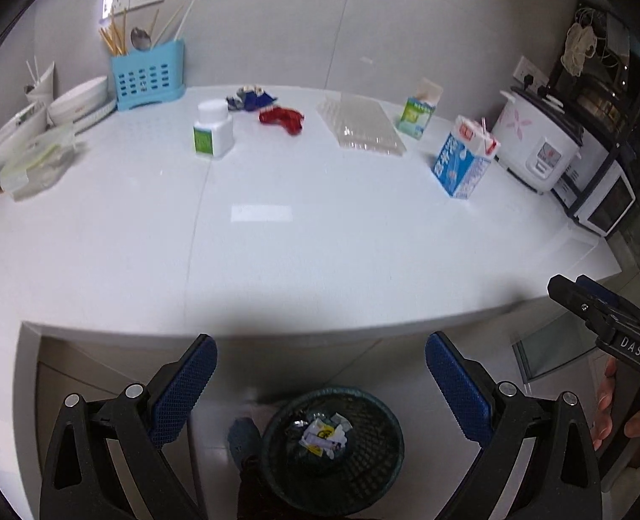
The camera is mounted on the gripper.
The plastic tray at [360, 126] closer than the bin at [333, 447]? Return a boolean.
true
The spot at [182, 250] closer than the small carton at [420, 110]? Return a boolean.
true
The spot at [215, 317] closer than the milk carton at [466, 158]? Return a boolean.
true
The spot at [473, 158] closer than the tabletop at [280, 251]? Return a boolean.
false
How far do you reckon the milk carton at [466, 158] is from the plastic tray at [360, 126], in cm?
16.9 cm
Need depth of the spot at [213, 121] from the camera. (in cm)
25.2 cm
